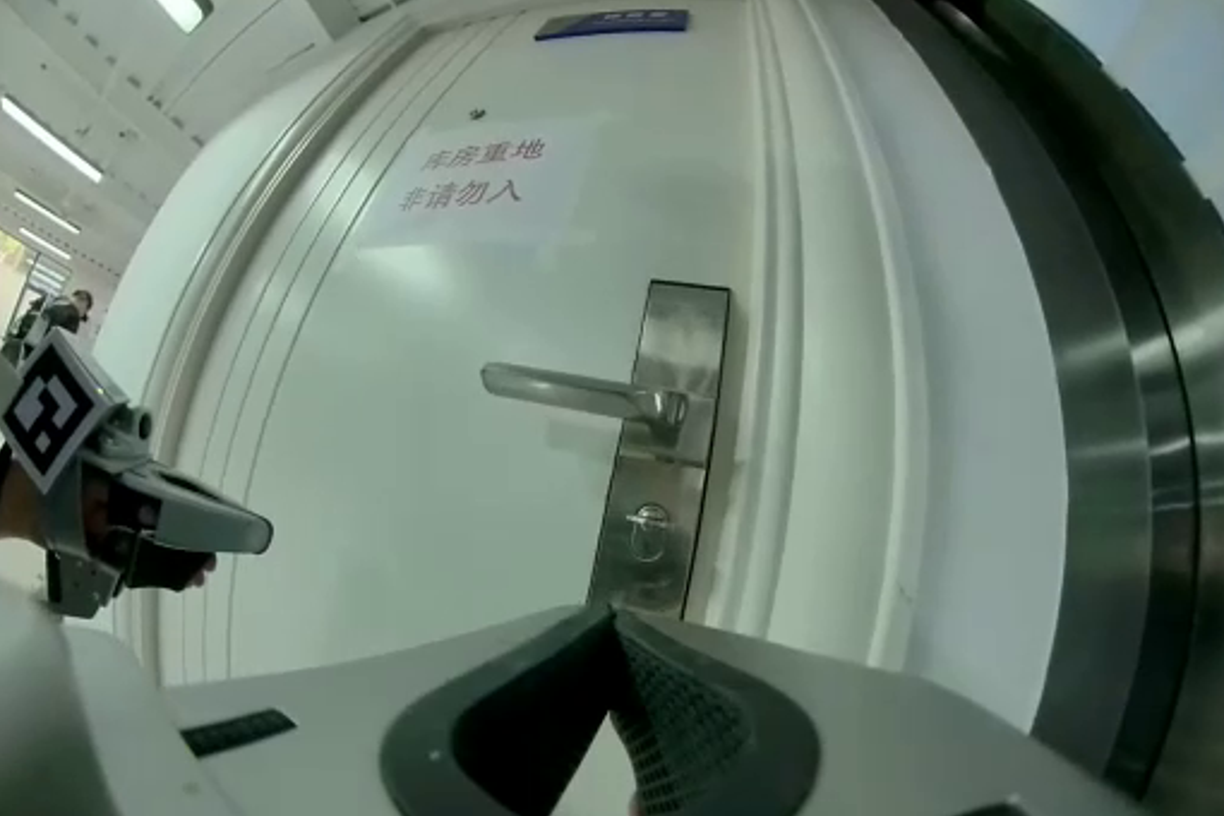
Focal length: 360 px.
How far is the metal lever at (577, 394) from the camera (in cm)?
22.9
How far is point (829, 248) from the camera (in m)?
0.245
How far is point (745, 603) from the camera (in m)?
0.206
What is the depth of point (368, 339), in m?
0.337
